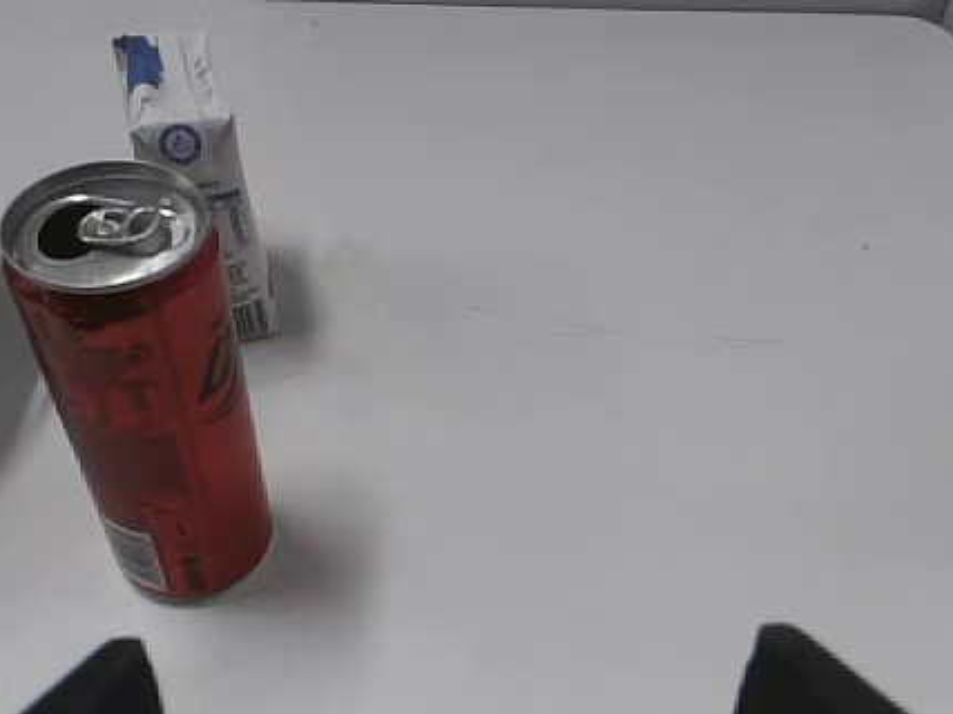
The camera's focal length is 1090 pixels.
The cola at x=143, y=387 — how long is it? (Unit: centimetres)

14.2

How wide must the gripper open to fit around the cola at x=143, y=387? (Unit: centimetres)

5.1

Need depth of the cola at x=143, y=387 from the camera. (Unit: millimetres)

288

